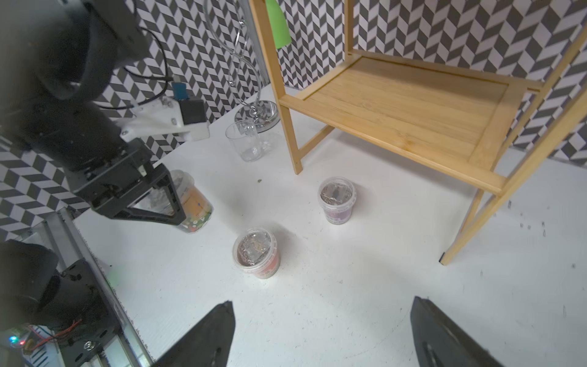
Going by depth from the camera, is the spot at (x=134, y=127) the nearer one relative to the seed container @ (x=194, y=206)?
Answer: Yes.
If you measured straight from the bamboo shelf @ (x=396, y=105) to the spot at (x=282, y=261) with a ruler, what would you get, in cm?
Answer: 30.0
What's the camera depth reading for the spot at (x=272, y=265), in cm?
Answer: 32.7
So how far away from us is the spot at (x=487, y=333) in this picture, in cm?
Answer: 26.9
Along the viewing direction, how far away is the spot at (x=286, y=100), in cm?
Answer: 35.0
Please report the distance between the lens and the spot at (x=313, y=309). I need it in cm.
Answer: 30.7
Find the distance between the bamboo shelf @ (x=396, y=105) and the camera. I need it in cm.
Answer: 31.3
